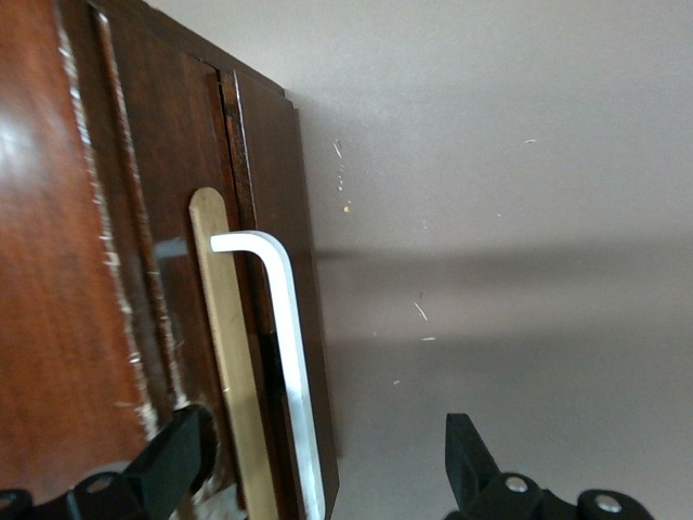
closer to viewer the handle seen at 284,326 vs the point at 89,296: the point at 89,296
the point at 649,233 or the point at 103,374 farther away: the point at 649,233
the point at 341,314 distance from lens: 34.5 cm
